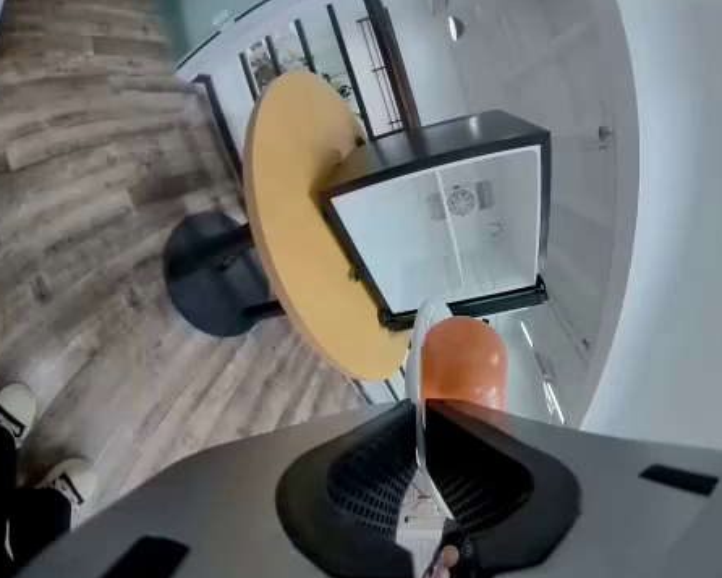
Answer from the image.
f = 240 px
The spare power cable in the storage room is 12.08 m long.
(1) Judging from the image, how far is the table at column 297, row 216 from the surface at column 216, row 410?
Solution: 911 mm.
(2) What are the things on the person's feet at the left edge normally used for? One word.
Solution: Walking
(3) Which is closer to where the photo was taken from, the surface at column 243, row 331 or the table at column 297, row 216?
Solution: The table at column 297, row 216.
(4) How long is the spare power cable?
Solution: The spare power cable is 12.08 m long.
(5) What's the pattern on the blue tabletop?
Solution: The tabletop isn't blue, it's a plain yellowish tan.
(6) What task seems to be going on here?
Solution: Moving an orange item on a plate
